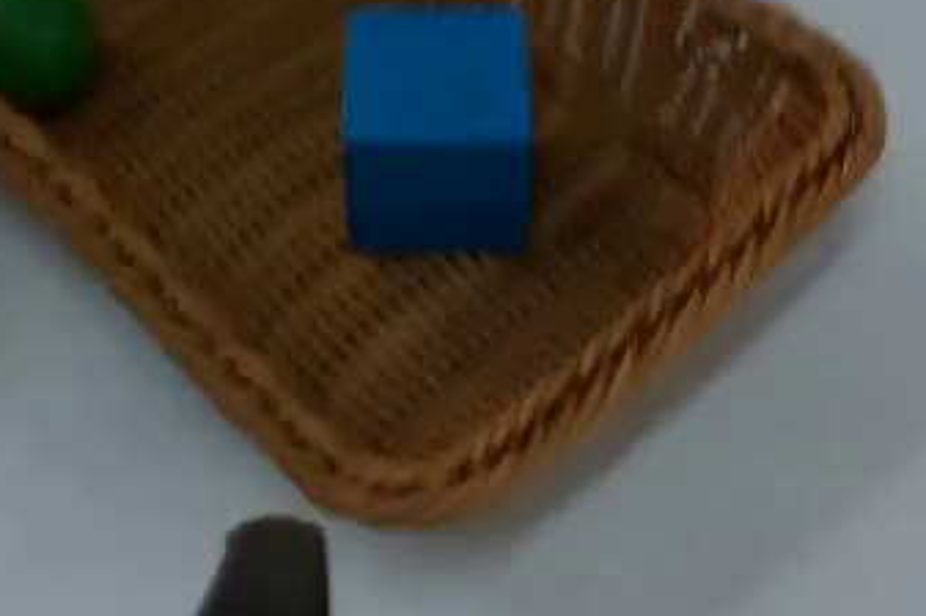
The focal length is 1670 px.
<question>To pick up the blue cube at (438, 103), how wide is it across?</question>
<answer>4.8 cm</answer>
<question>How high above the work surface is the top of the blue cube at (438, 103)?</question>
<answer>6.6 cm</answer>
